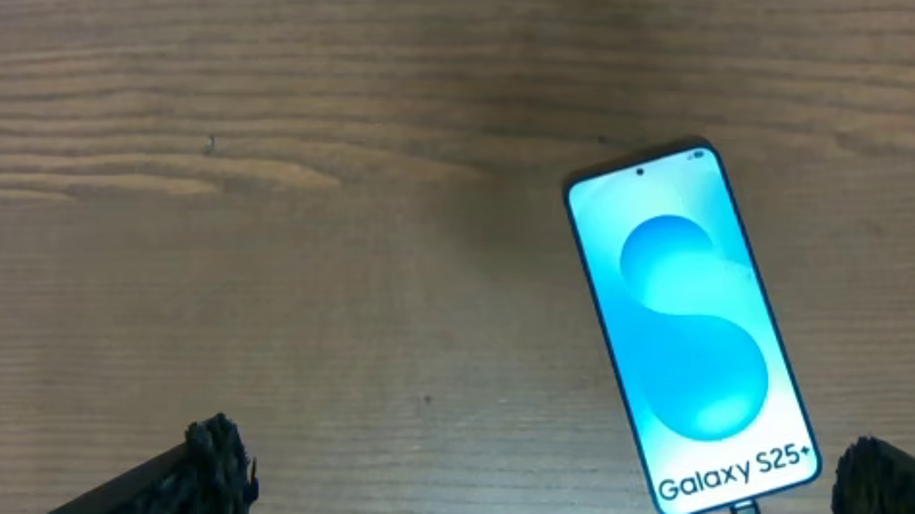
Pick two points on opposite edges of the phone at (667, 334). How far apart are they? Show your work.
Real size ≈ 7.4 cm
Edges: (610, 351), (769, 304)
Size in pixels = √((769 − 610)² + (351 − 304)²) = 166 px
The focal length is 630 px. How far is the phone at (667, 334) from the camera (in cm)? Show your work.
Depth = focal length × real size / size in pixels = 630 × 7.4 / 166 = 28.1 cm
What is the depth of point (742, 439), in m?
0.273
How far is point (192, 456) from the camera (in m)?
0.086
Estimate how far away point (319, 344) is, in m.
0.298
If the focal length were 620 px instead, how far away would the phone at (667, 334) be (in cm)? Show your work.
Depth = focal length × real size / size in pixels = 620 × 7.4 / 166 = 27.6 cm
